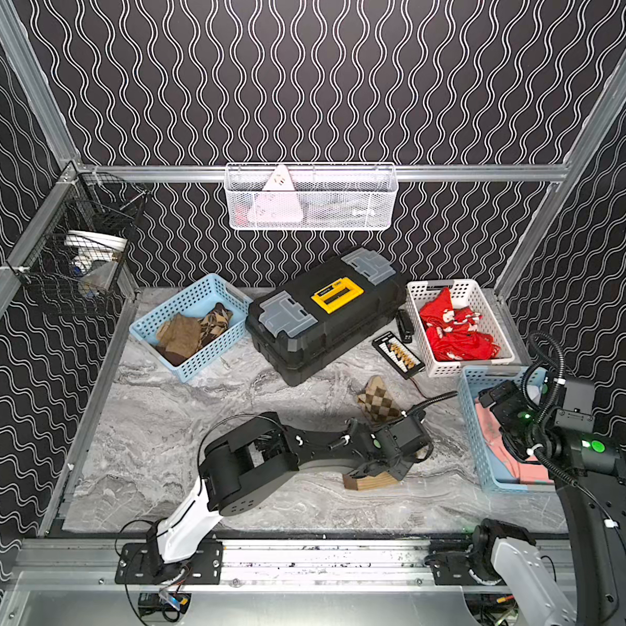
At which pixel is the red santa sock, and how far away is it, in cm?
(440, 322), 103.4 cm
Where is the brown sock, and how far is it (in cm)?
(177, 338), 100.5 cm
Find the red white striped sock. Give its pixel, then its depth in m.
(455, 345), 1.001 m
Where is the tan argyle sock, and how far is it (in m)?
(217, 321), 1.060 m
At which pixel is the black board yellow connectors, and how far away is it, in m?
(390, 346), 1.064 m
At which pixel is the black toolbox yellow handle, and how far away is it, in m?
(287, 325), 0.909 m
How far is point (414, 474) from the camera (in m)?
0.88
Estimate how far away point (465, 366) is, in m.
0.96
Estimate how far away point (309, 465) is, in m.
0.54
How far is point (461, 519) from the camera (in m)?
0.82
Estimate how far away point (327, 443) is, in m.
0.58
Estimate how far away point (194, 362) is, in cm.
99.3
